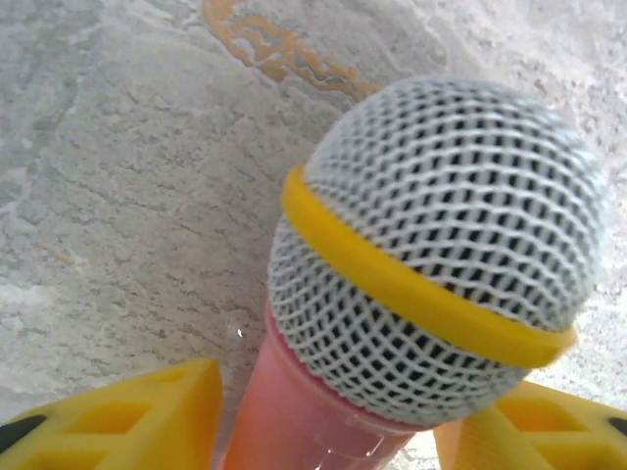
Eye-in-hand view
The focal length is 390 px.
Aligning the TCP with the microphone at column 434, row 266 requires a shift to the right.
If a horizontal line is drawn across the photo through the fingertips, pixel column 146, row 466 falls below it.
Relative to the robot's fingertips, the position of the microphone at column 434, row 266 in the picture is higher.
